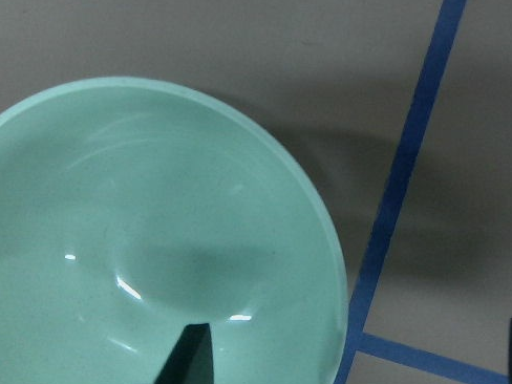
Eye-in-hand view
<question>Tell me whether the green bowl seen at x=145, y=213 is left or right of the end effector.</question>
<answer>left</answer>
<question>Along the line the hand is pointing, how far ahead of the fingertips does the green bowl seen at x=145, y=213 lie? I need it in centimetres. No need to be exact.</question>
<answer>6 cm</answer>
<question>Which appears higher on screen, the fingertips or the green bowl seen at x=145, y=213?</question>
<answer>the green bowl seen at x=145, y=213</answer>
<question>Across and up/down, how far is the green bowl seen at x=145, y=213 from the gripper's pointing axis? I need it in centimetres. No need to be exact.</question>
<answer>9 cm left; 3 cm up</answer>
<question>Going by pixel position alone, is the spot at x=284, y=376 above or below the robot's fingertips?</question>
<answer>below</answer>
